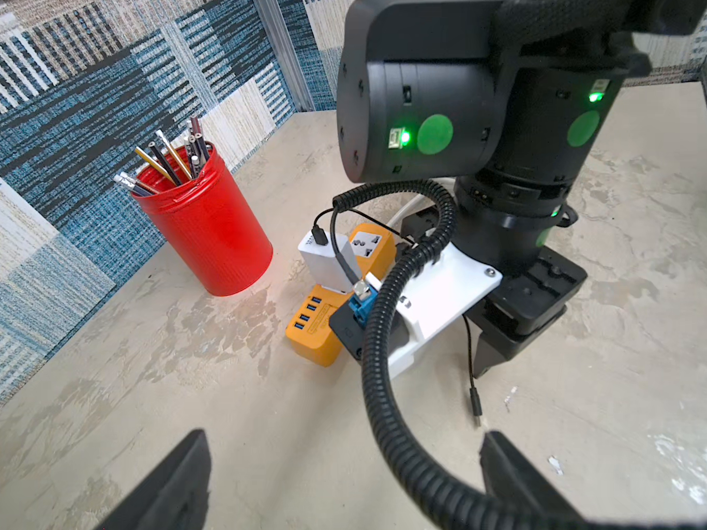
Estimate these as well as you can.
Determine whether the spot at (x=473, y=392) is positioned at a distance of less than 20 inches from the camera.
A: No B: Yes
B: Yes
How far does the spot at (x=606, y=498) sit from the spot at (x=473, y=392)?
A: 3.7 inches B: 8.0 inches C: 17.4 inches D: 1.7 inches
A: 3.7 inches
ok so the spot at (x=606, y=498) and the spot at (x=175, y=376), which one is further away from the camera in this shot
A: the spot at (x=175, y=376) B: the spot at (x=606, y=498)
A: the spot at (x=175, y=376)
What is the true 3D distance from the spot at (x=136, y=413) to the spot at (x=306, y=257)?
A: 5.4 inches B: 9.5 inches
B: 9.5 inches
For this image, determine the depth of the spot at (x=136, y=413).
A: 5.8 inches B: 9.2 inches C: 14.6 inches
C: 14.6 inches
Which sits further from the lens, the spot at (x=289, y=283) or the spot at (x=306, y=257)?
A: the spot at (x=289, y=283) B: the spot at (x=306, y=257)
A: the spot at (x=289, y=283)
